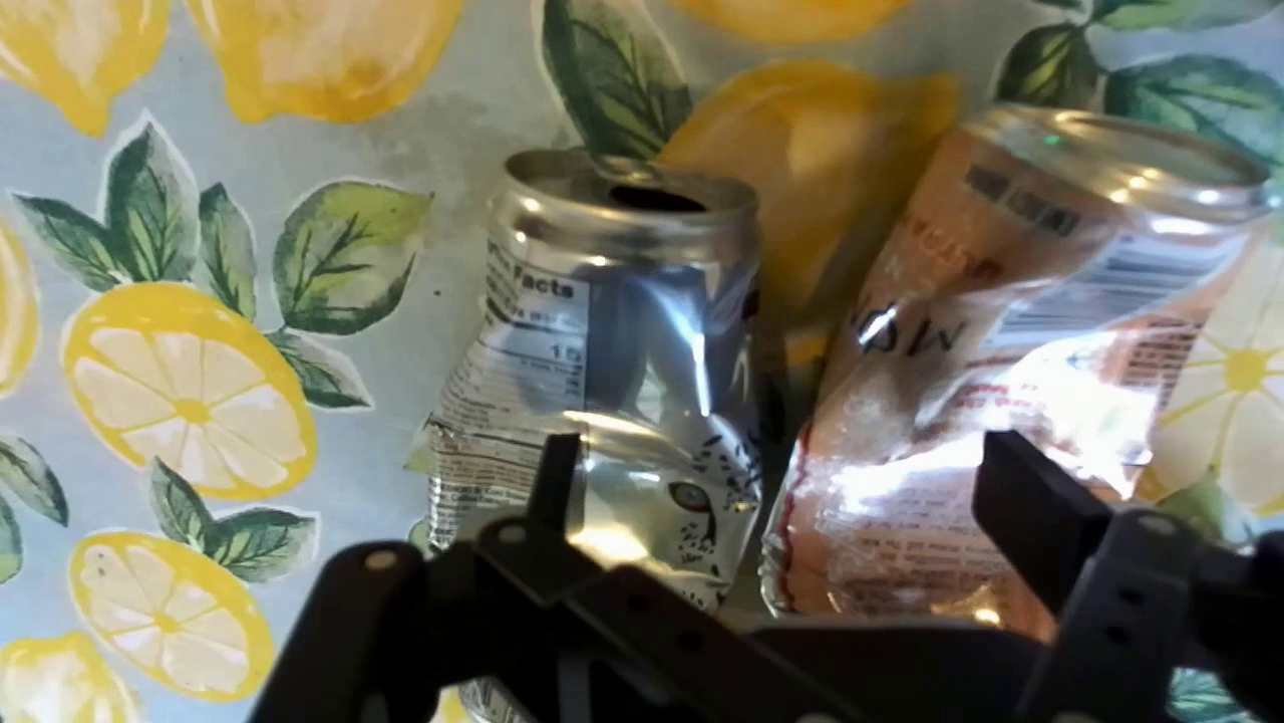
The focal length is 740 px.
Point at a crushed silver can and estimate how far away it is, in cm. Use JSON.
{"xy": [608, 354], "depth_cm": 15.2}
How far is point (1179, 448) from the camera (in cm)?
18.8
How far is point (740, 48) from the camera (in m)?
0.166
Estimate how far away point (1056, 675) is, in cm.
7.6
